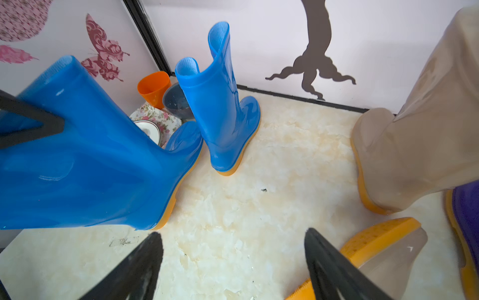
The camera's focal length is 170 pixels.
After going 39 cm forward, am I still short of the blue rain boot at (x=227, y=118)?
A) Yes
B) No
B
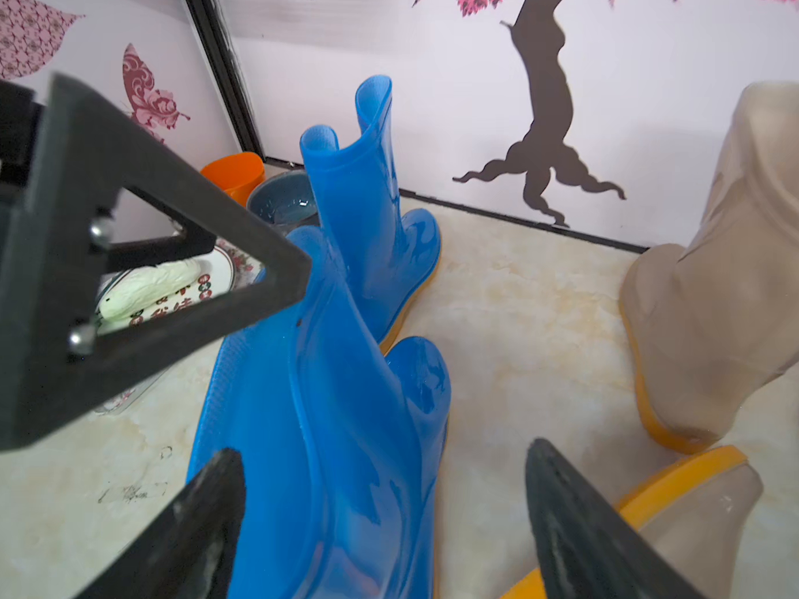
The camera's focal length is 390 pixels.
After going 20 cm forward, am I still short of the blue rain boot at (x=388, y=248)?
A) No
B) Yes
B
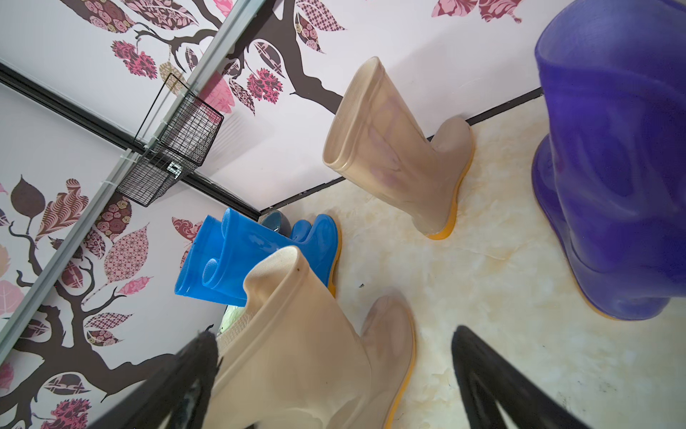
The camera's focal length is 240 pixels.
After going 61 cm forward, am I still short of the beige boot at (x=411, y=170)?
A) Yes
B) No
B
